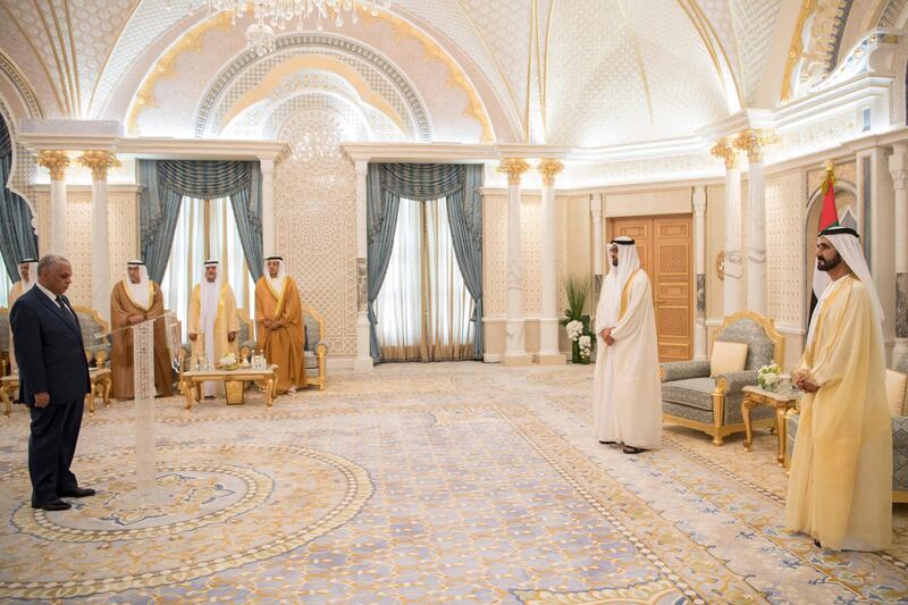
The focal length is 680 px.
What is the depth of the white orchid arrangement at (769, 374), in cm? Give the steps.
Edge pixels: (771, 361), (771, 391)
Actual size ≈ 22.7 cm
Size in pixels = 391 - 361 = 30 px
Depth = focal length · actual size / size in pixels = 680 · 22.7 / 30 = 514.5 cm
